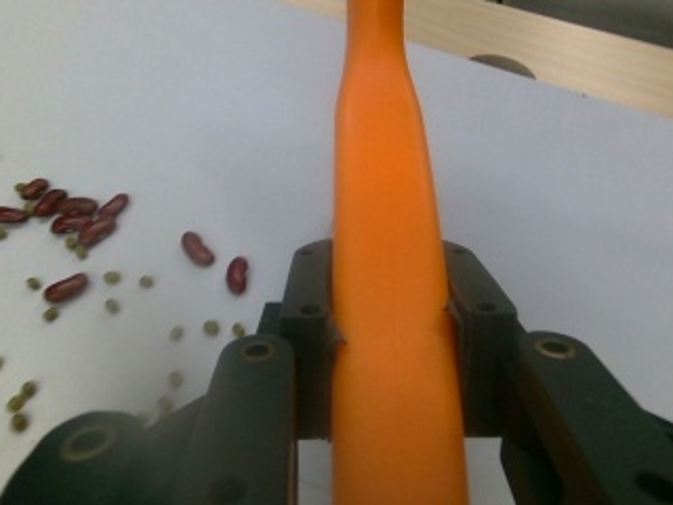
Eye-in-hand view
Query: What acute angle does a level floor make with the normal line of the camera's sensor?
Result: about 58 degrees
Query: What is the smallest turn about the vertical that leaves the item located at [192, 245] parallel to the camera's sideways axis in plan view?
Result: about 44 degrees
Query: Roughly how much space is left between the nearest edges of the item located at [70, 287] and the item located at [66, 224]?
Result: about 2.3 cm
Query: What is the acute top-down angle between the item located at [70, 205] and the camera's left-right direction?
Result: about 1 degree
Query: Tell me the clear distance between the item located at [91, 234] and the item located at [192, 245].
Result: about 3.1 cm
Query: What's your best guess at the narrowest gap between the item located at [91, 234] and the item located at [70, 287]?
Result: about 1.5 cm
